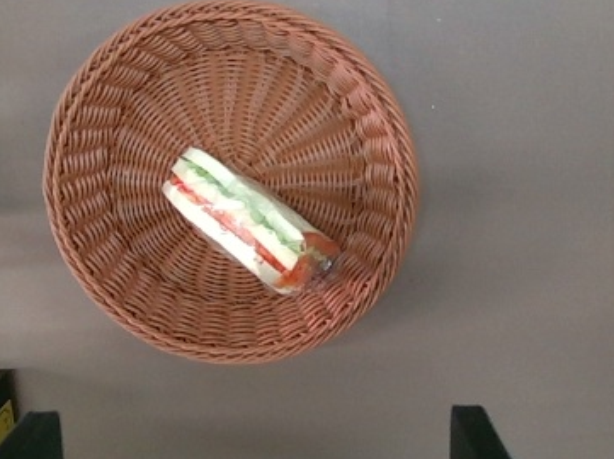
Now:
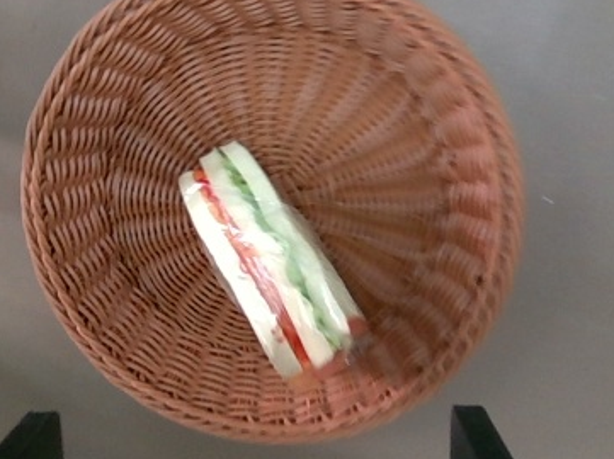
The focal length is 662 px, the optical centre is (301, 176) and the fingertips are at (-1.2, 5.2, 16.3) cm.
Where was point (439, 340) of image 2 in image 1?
[386, 233]
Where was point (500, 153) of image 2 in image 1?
[373, 85]
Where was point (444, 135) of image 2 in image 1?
[335, 88]
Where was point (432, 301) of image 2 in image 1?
[374, 209]
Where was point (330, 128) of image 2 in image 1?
[255, 113]
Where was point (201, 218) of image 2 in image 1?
[184, 207]
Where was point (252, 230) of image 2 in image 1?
[221, 200]
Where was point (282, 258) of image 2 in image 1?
[246, 210]
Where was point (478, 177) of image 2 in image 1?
[368, 108]
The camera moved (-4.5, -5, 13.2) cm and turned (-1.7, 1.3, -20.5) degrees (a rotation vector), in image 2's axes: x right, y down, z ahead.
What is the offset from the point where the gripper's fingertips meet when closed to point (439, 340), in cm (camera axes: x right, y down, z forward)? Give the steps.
Match in image 1: (386, 233)
Lens distortion: small
With the camera's turn undone = (386, 233) rotated by (1.7, -1.3, 20.5) degrees = (349, 237)
Disparity in y = 237 − 340 = -103 px
Pixels from centre = 237 − 176 = 61 px
Depth = (focal length × move down − pixels from centre × move ahead) / disparity = (662 × (-5) − 61 × 13.2) / (-103) = (-3310 − 805.2) / (-103) = -4115.2 / (-103) = 40.0 cm
Right of the camera = (x − centre x) × depth / focal length = (439 − 301) × 40.0 / 662 = 8.3 cm
Down from the camera = (y − centre y) × depth / focal length = (340 − 176) × 40.0 / 662 = 9.9 cm
From the fingertips = (right, down, depth) − fingertips = (8.3, 9.9, 40.0) − (-1.2, 5.2, 16.3) = (9.5, 4.7, 23.7) cm
If I closed now, would that point be between the fingertips? no
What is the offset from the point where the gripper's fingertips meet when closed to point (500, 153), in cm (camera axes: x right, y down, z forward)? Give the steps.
Match in image 1: (373, 85)
Lens distortion: small
With the camera's turn undone = (373, 85) rotated by (1.7, -1.3, 20.5) degrees = (389, 94)
Disparity in x = 389 − 500 = -111 px
Pixels from centre = 389 − 301 = 88 px
Depth = (focal length × move right − pixels from centre × move ahead) / disparity = (662 × (-4.5) − 88 × 13.2) / (-111) = (-2979 − 1161.6) / (-111) = -4140.6 / (-111) = 37.3 cm
Right of the camera = (x − centre x) × depth / focal length = (500 − 301) × 37.3 / 662 = 11.2 cm
Down from the camera = (y − centre y) × depth / focal length = (153 − 176) × 37.3 / 662 = -1.3 cm
From the fingertips = (right, down, depth) − fingertips = (11.2, -1.3, 37.3) − (-1.2, 5.2, 16.3) = (12.4, -6.5, 21.0) cm
If I closed now, would that point be between the fingertips? no
